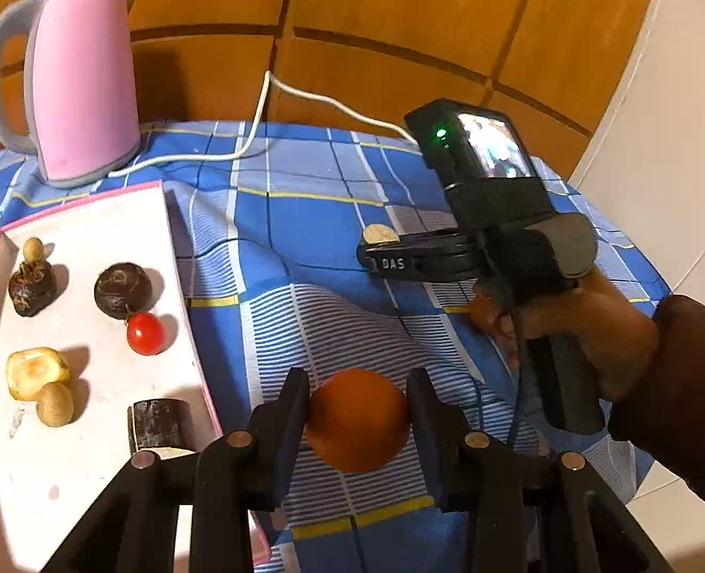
Which is nearer in depth, the firm orange at (x=359, y=420) or pixel (x=138, y=274)?
The firm orange at (x=359, y=420).
distance camera pixel (x=461, y=519)
A rough figure will do.
15 centimeters.
How much farther into the scene does pixel (x=357, y=9) lie than pixel (x=506, y=355)? A rough figure will do.
11 centimeters.
I need to know which of pixel (x=286, y=311) and pixel (x=548, y=163) is farther from the camera.
Pixel (x=548, y=163).
Give the depth of pixel (x=201, y=124) relative to the camera. A rough figure will do.
41 centimeters.
How much is the distance from pixel (x=461, y=519) to the firm orange at (x=359, y=420)? A rough figure will do.
12 centimeters.
